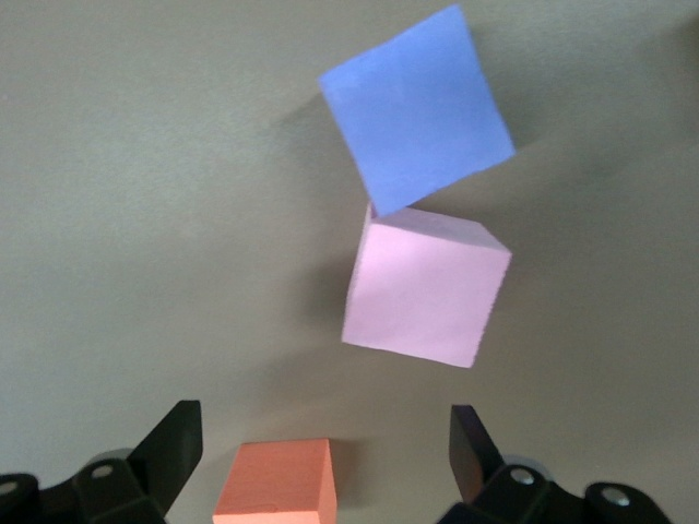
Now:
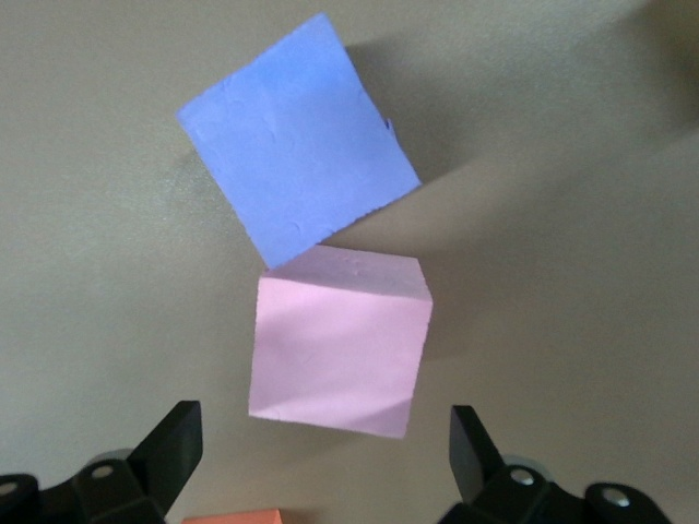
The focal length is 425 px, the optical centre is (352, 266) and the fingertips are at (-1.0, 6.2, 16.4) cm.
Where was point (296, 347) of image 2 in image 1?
[392, 285]
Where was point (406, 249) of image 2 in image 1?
[472, 214]
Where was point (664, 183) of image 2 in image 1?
[697, 173]
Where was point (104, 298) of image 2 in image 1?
[195, 239]
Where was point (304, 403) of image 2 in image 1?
[390, 333]
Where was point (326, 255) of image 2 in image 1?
[408, 213]
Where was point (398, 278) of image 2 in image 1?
[475, 234]
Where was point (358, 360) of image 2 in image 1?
[442, 299]
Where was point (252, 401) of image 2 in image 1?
[346, 329]
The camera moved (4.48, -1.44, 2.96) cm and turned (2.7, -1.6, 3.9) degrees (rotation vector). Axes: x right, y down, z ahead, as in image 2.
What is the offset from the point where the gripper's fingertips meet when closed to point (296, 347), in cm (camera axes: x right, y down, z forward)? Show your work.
In image 1: (392, 285)
Lens distortion: small
Without the rotation = (392, 285) rotated by (-2.7, 1.6, -3.9) degrees = (406, 302)
Disparity in x = 406 - 296 = 110 px
Pixels from centre = 406 - 352 = 54 px
Depth = (focal length * move right - pixels from centre * move ahead) / disparity = (425 * 4.48 - 54 * 2.96) / 110 = (1904 - 159.84) / 110 = 1744.16 / 110 = 15.9 cm
Right of the camera = (x - centre x) * depth / focal length = (296 - 352) * 15.9 / 425 = -2.1 cm
Down from the camera = (y - centre y) * depth / focal length = (347 - 266) * 15.9 / 425 = 3.0 cm
From the fingertips = (right, down, depth) - fingertips = (-2.1, 3.0, 15.9) - (-1.0, 6.2, 16.4) = (-1.1, -3.2, -0.5) cm
Would closing now pinch that exact spot? no
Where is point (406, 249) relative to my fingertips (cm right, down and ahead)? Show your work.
In image 1: (472, 214)
Lens distortion: small
Without the rotation = (472, 214) rotated by (-2.7, 1.6, -3.9) degrees = (481, 225)
Disparity in x = 481 - 406 = 75 px
Pixels from centre = 481 - 352 = 129 px
Depth = (focal length * move right - pixels from centre * move ahead) / disparity = (425 * 4.48 - 129 * 2.96) / 75 = (1904 - 381.84) / 75 = 1522.16 / 75 = 20.3 cm
Right of the camera = (x - centre x) * depth / focal length = (406 - 352) * 20.3 / 425 = 2.6 cm
Down from the camera = (y - centre y) * depth / focal length = (249 - 266) * 20.3 / 425 = -0.8 cm
From the fingertips = (right, down, depth) - fingertips = (2.6, -0.8, 20.3) - (-1.0, 6.2, 16.4) = (3.6, -7.0, 3.9) cm
Would closing now pinch that exact spot? no
